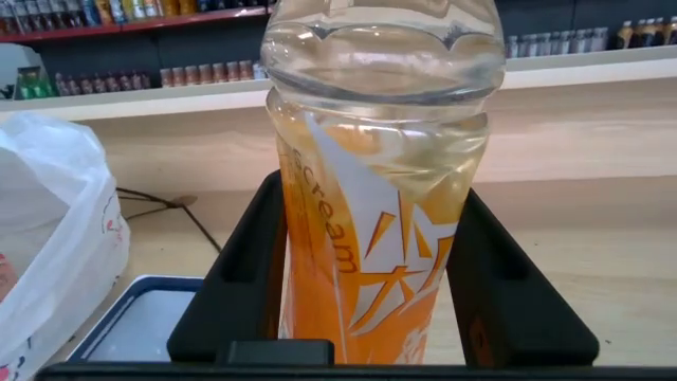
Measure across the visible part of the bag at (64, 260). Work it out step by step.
Physical size: about 21.7 cm
Edge pixels: (64, 122), (64, 343)
Size in pixels = 343 - 122 = 221 px
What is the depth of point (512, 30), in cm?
170.5
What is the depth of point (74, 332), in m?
0.309
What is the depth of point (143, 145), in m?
0.591
